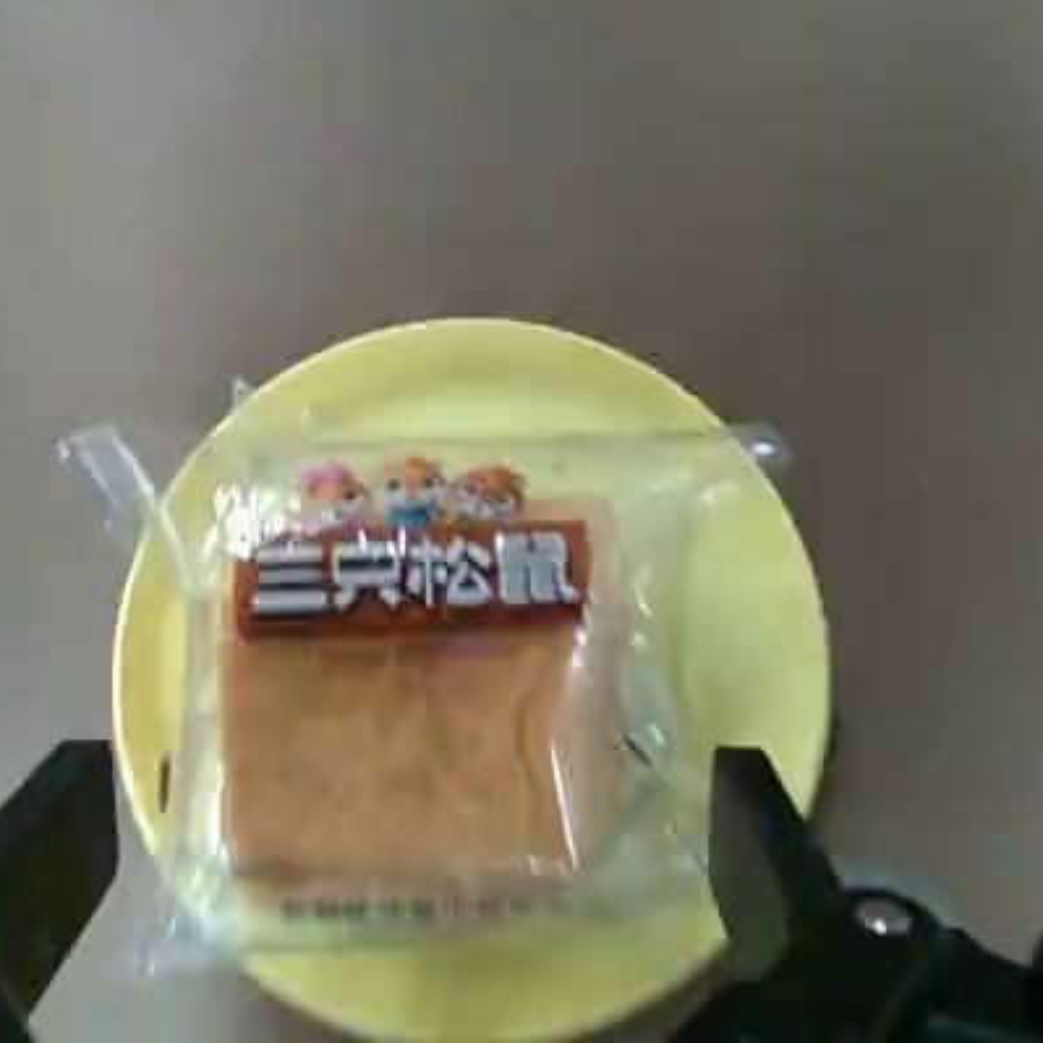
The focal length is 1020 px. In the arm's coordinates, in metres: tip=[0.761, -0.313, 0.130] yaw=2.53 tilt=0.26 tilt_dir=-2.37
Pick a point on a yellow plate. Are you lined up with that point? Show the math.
Yellow plate: pixel (443, 377)
Where the gripper would land: (424, 706)
Error right in the image ≈ 0.004 m
Error up in the image ≈ 0.080 m
Image right, in the arm's axes = (cos(yaw), sin(yaw)) = (cos(2.53), sin(2.53)) = (-0.819, 0.574)
Image up, in the arm's axes = (-sin(yaw), cos(yaw)) = (-0.574, -0.819)
Move = error right · image right + error up · image up = 0.004 · (-0.819, 0.574) + 0.080 · (-0.574, -0.819) = (-0.049, -0.063) m
Goal = tip + move = (0.761, -0.313) + (-0.049, -0.063) = (0.712, -0.376) m
Length of the move = √((-0.049)² + (-0.063)²) = 0.080 m
Lined up (within 0.02 m)? 0.080 ≥ 0.02, so no
